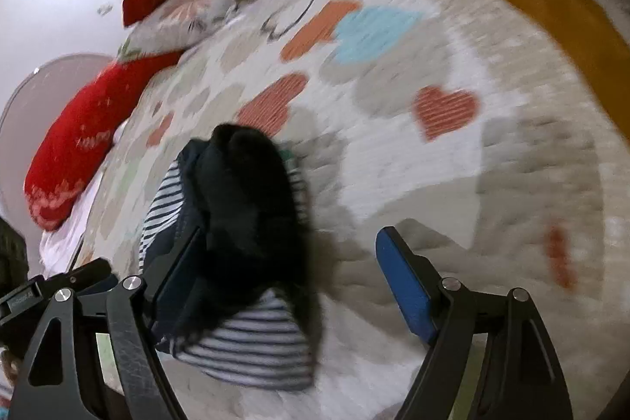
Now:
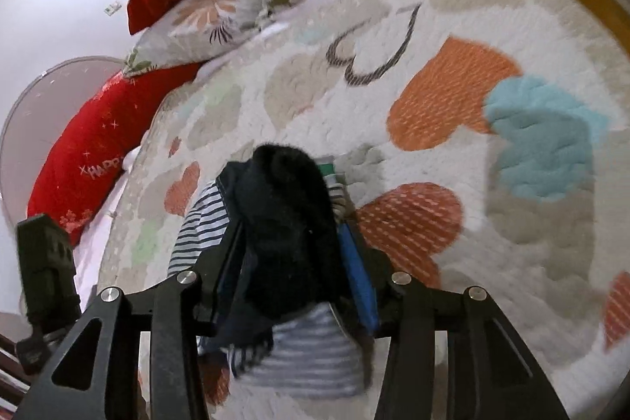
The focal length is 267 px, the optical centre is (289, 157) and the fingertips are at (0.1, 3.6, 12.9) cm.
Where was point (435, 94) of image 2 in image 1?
[310, 31]
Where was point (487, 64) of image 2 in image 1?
[344, 8]
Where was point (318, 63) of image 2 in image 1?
[255, 34]
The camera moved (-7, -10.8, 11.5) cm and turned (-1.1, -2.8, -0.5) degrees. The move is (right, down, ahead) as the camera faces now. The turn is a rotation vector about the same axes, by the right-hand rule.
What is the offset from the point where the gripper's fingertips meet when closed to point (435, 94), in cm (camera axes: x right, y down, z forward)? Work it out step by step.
In image 1: (310, 31)
Lens distortion: too large to triangulate
Depth by eye ~ 17.6 cm
Right of the camera ~ 11.0 cm
Down from the camera ~ -4.8 cm
From the fingertips = (right, down, depth) - fingertips = (11.0, -4.8, 17.6) - (0.1, 3.6, 12.9) = (10.9, -8.4, 4.7) cm
Is that point where the fingertips would close? no
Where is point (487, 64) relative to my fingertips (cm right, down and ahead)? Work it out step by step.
In image 1: (344, 8)
Lens distortion: too large to triangulate
Depth by eye ~ 15.0 cm
Right of the camera ~ 14.9 cm
Down from the camera ~ -7.0 cm
From the fingertips = (right, down, depth) - fingertips = (14.9, -7.0, 15.0) - (0.1, 3.6, 12.9) = (14.8, -10.6, 2.1) cm
Is that point where the fingertips would close? no
